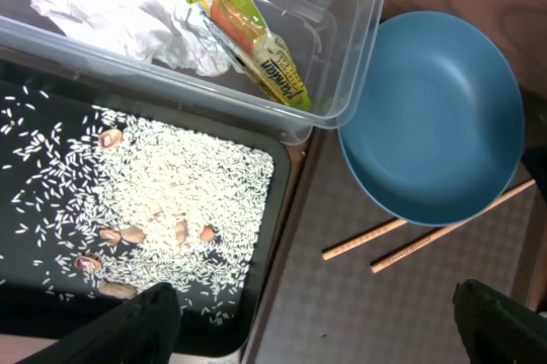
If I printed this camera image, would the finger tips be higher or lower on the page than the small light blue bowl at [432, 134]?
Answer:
The finger tips are lower in the camera image.
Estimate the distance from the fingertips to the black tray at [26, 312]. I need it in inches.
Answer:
It measures 11.3 inches.
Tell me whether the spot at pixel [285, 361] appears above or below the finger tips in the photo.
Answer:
In the photo, the spot at pixel [285, 361] is below the finger tips.
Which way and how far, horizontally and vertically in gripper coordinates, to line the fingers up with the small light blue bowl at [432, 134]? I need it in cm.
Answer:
Move the gripper 12.8 centimetres to the right and 3.8 centimetres down.
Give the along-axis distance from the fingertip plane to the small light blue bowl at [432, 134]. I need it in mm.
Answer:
273 millimetres or so.
